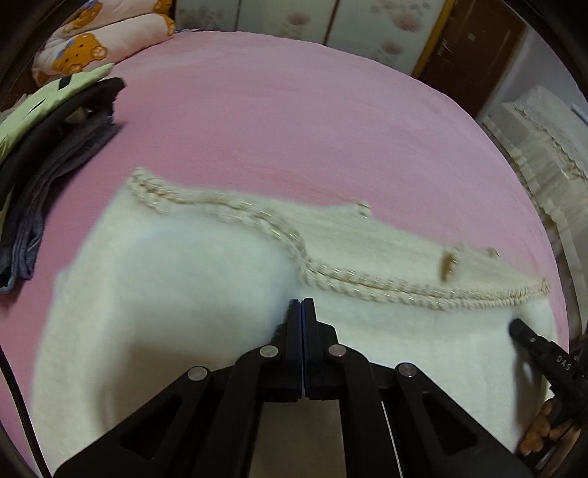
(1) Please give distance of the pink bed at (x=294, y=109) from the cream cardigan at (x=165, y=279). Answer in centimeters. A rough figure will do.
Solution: 26 centimeters.
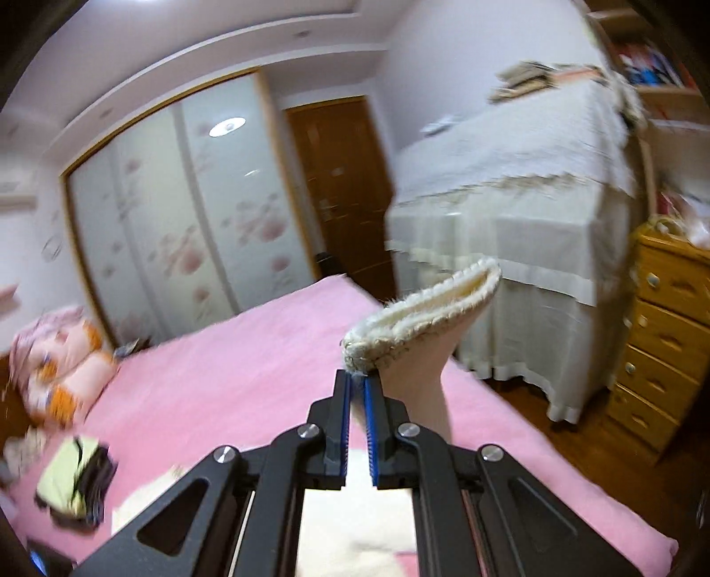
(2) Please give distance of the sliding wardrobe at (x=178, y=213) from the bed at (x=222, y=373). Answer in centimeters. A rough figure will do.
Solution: 163 centimeters.
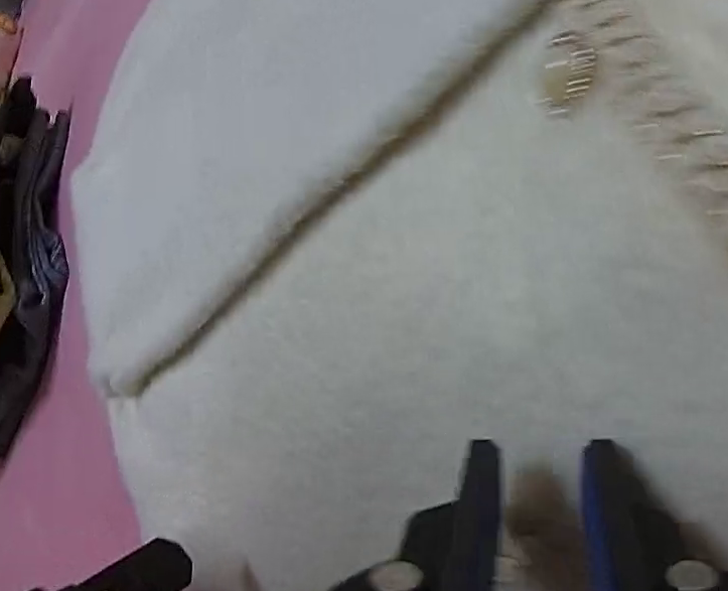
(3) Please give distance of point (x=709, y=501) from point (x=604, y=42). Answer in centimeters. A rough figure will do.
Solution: 10 centimeters.
